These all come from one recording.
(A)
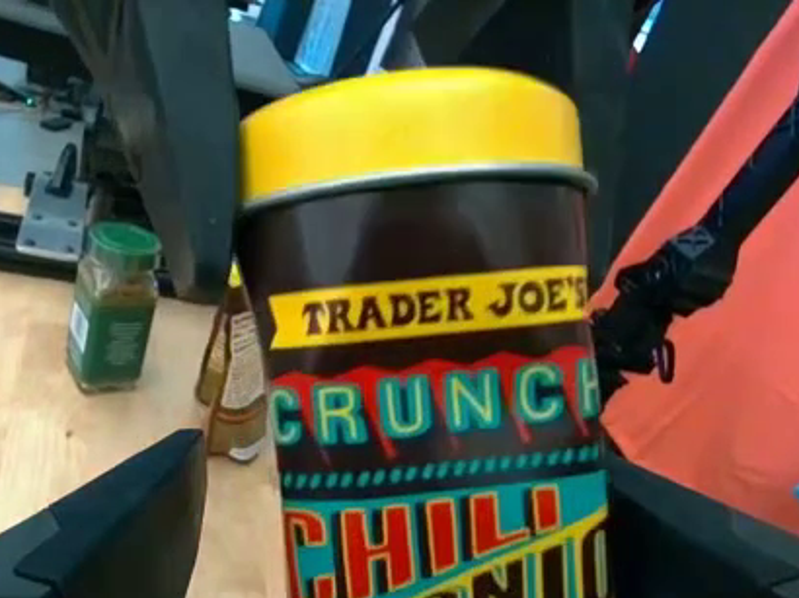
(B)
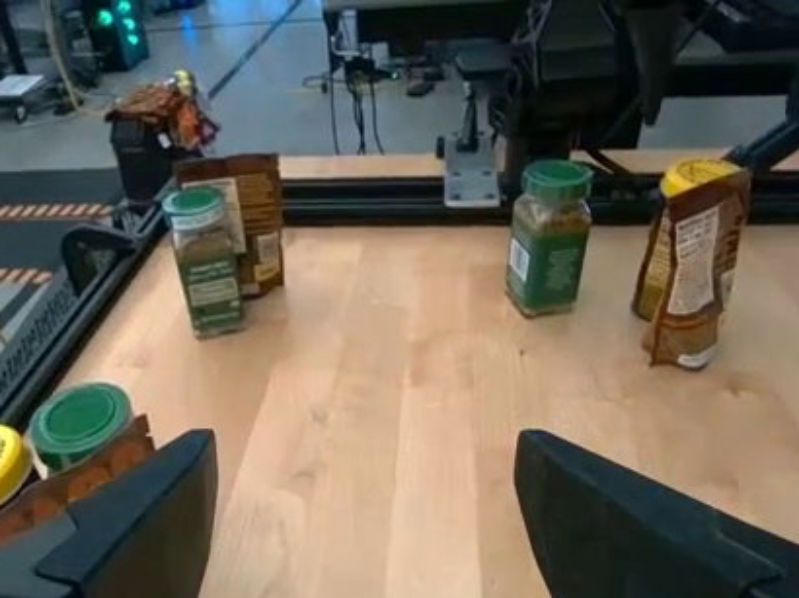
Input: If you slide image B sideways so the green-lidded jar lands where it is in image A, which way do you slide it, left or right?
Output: left
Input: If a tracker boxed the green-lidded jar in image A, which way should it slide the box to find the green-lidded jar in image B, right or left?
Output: right
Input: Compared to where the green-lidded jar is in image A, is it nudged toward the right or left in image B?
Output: right
